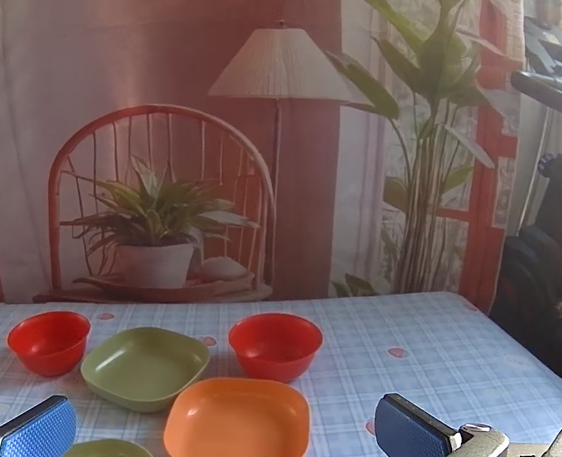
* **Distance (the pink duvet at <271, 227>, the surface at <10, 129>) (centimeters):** Not found
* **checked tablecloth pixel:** <402, 377>
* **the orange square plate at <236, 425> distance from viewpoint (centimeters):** 47
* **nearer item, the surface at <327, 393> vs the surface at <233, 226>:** surface at <327, 393>
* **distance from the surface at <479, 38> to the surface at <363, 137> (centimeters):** 31
